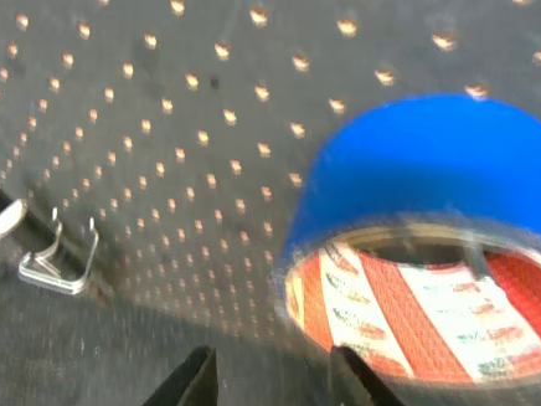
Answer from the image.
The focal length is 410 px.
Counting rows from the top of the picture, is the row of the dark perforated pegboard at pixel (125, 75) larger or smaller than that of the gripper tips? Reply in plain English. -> The row number is smaller for the dark perforated pegboard at pixel (125, 75).
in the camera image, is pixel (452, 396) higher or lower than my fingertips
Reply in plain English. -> Pixel (452, 396) is lower in the camera image.
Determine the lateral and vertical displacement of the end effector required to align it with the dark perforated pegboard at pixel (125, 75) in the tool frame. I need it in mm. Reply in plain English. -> The in-plane displacement from the gripper axis to the dark perforated pegboard at pixel (125, 75) amounts to 57 millimetres left and 52 millimetres up.
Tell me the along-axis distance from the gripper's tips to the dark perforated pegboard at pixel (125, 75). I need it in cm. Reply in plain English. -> The gripper's remaining advance to be level with the dark perforated pegboard at pixel (125, 75) is 8.8 centimetres.
